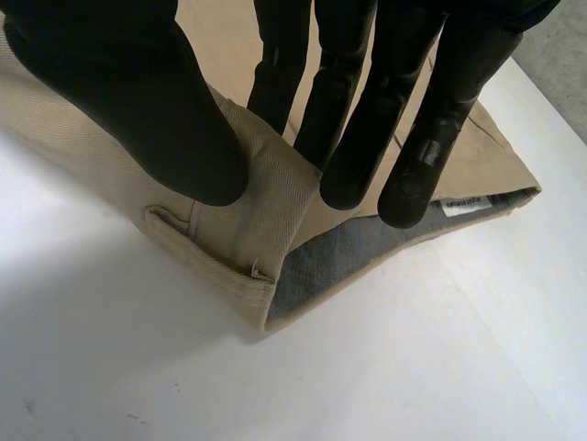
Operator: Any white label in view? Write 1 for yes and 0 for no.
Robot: 1
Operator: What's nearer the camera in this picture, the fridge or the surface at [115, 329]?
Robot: I can't see the fridge here.
